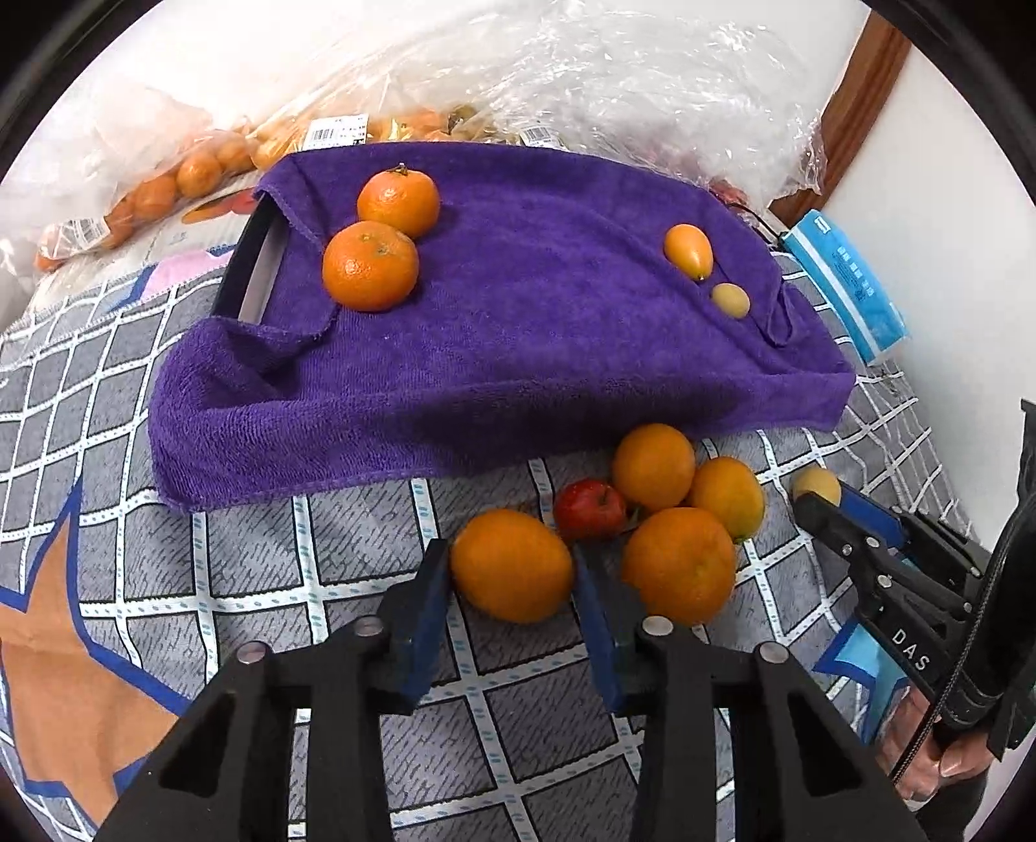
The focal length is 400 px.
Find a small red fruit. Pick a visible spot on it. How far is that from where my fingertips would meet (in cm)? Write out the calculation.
Where the fingertips would meet: pixel (511, 553), depth ~ 13.1 cm
Small red fruit: pixel (588, 507), depth ~ 12.3 cm
Forward = object depth - fingertip depth = 12.3 - 13.1 = -0.8 cm
Right of the fingertips ~ 2.4 cm
Down from the fingertips ~ -1.7 cm
Distance = sqrt(forward**2 + right**2 + down**2) = sqrt((-0.8)**2 + 2.4**2 + (-1.7)**2) = 3.0 cm
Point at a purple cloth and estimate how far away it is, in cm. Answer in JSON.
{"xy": [548, 328], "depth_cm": 17.2}
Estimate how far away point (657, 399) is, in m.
0.131
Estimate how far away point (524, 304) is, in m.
0.177
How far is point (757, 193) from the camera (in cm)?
35.4
